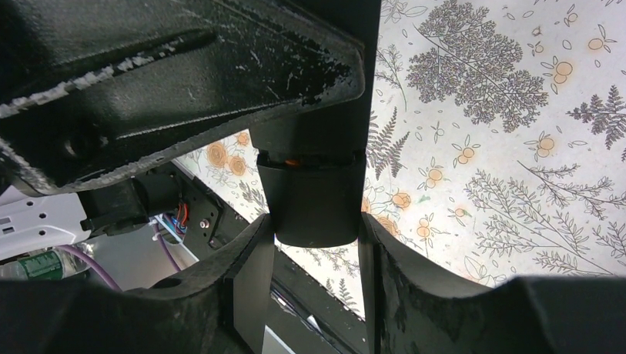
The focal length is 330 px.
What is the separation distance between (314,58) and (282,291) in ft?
1.392

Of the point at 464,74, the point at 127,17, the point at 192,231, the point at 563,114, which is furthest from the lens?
the point at 192,231

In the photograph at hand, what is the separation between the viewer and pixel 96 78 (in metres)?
0.069

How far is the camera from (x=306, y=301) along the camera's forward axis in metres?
0.439

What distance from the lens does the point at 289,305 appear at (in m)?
0.451

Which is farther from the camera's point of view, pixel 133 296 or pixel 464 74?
pixel 464 74

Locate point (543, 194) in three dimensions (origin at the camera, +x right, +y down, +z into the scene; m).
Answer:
(0.198, 0.015, 0.281)

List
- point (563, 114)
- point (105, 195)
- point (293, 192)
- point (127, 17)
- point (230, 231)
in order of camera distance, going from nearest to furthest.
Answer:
point (127, 17) → point (293, 192) → point (563, 114) → point (105, 195) → point (230, 231)

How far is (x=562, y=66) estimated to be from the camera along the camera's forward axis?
259 mm

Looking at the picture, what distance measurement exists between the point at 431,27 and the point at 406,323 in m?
0.308

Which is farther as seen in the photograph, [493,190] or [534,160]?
[493,190]

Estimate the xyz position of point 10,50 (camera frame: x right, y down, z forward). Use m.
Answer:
(-0.063, -0.026, 0.070)

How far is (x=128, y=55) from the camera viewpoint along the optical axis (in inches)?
2.74

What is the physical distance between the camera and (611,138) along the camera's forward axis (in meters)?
0.251

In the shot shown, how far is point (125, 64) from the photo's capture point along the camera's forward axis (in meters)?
0.069

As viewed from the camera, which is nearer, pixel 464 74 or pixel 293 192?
pixel 293 192

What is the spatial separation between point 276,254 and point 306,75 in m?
0.397

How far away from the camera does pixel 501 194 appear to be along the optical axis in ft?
0.978

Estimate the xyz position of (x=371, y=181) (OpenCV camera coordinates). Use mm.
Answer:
(64, 5, 361)

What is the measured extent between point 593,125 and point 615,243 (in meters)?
0.098

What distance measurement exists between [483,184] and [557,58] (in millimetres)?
117

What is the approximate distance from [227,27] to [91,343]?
0.060 metres

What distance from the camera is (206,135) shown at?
83 mm
